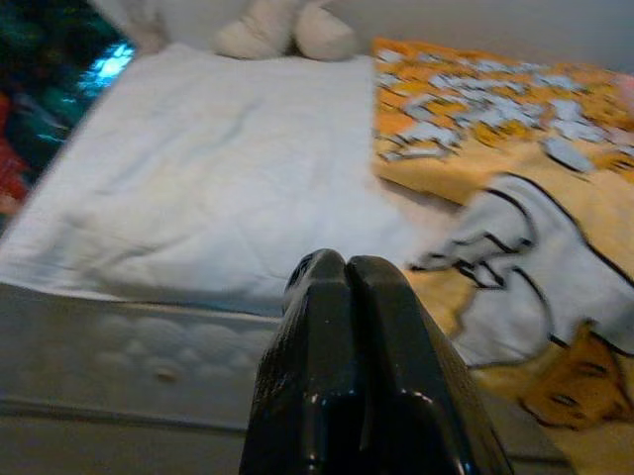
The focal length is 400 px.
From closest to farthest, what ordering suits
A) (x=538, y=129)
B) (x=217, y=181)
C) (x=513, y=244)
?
(x=513, y=244), (x=217, y=181), (x=538, y=129)

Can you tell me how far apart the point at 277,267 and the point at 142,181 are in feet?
0.808

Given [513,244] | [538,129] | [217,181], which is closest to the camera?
[513,244]

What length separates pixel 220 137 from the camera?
2.293ft

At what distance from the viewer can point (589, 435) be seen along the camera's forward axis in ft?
1.540

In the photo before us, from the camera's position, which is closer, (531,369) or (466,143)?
(531,369)

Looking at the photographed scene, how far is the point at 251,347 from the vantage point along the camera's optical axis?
0.494 meters

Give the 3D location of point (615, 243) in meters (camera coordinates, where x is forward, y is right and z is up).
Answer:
(0.403, 0.300, -0.003)

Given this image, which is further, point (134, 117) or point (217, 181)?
point (134, 117)

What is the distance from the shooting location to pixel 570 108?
86.3 centimetres

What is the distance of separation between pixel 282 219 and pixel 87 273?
236 mm

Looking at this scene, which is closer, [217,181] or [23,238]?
[23,238]

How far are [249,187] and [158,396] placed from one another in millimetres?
314

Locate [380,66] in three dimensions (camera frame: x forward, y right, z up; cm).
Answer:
(121.1, 19.3, 52.6)

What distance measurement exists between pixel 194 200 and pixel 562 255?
0.433 meters

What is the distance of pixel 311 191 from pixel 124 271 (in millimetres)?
255

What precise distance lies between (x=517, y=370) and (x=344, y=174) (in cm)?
33.5

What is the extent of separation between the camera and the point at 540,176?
434 mm

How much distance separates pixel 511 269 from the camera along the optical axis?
41.6 centimetres

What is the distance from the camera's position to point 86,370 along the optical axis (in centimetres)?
53.9

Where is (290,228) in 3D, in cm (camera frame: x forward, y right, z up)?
(49.2, -3.2, 1.4)

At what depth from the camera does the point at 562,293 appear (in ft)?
1.329

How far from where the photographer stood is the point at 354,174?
1.941 ft
